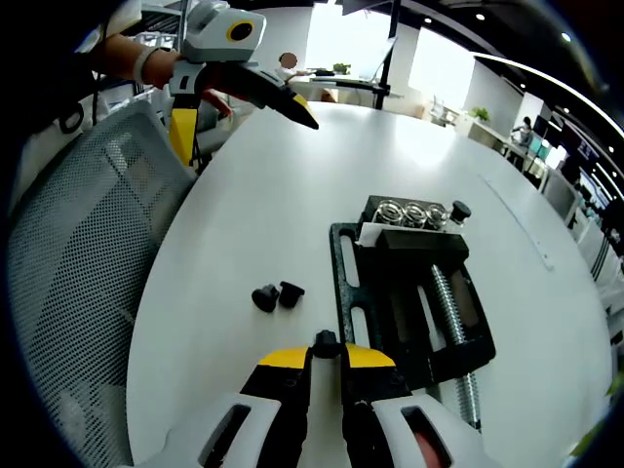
[request] Along the viewing direction, how far away is pixel column 295, row 154?
Options: 304 mm | 139 mm
[reply] 304 mm
[request] How far is pixel column 370, row 191 from me, looking through this camera?
Options: 1168 mm | 701 mm | 421 mm | 253 mm
[reply] 253 mm
[request] Looking at this photo, is pixel column 487, row 301 or pixel column 198, row 358 farther from where the picture was taken?
Options: pixel column 487, row 301 | pixel column 198, row 358
[reply] pixel column 487, row 301
[request] What's the range from the camera to pixel column 211, row 398?
Options: 96 mm | 26 mm | 49 mm | 13 mm
[reply] 96 mm
[request] Between pixel column 487, row 301 and pixel column 375, row 153, how far is it?
Options: 462 mm | 298 mm
[reply] 298 mm
[request] Depth reading at pixel column 320, row 181?
Options: 64 mm | 255 mm | 128 mm
[reply] 255 mm
